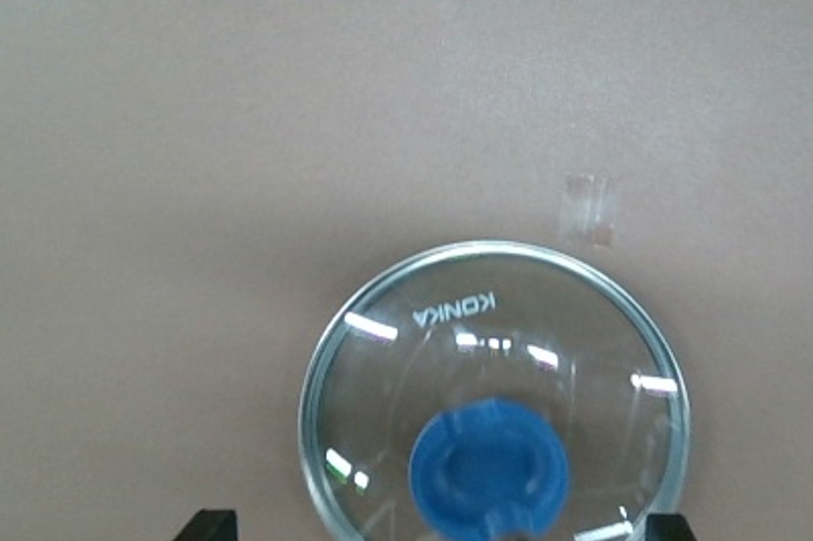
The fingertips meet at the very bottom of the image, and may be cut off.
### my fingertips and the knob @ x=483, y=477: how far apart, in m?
0.141

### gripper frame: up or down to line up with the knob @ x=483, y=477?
down

